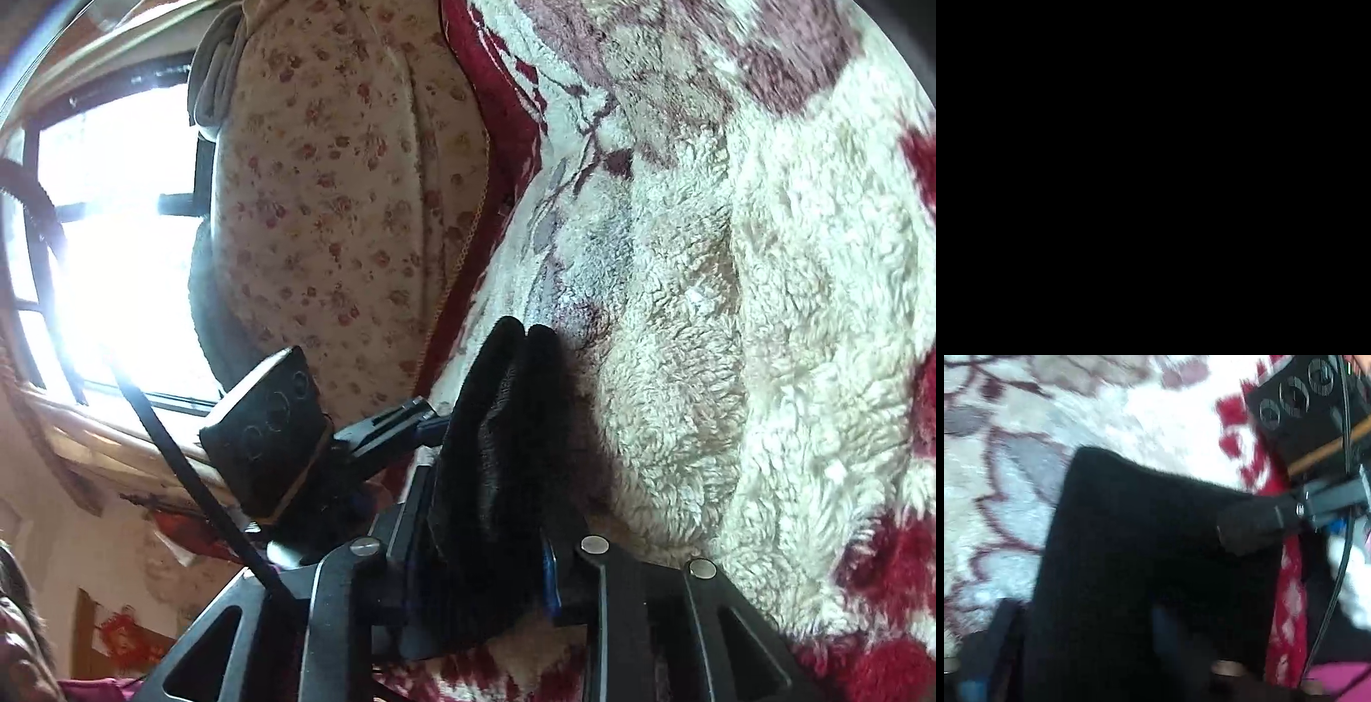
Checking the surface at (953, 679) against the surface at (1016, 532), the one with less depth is the surface at (953, 679).
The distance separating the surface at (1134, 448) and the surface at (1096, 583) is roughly 10.5 cm.
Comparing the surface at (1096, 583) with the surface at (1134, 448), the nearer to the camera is the surface at (1096, 583).
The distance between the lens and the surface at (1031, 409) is 16.8 cm.
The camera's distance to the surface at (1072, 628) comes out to 10.4 cm.
